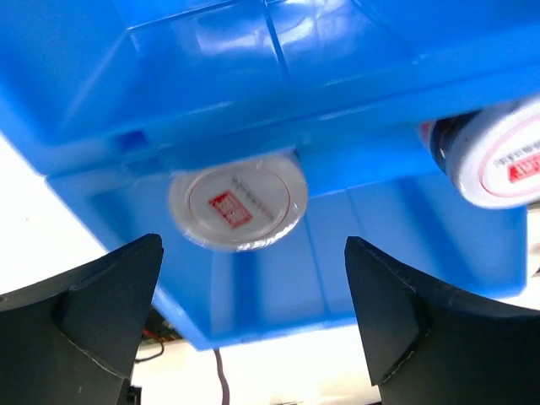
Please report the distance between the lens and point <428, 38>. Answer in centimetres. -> 10.2 cm
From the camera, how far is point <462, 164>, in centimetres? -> 14.8 cm
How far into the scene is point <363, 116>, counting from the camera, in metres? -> 0.106 m
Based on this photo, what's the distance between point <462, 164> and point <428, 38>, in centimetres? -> 6.8 cm
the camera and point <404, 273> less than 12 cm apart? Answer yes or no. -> yes
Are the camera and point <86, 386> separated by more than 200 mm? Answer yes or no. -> no
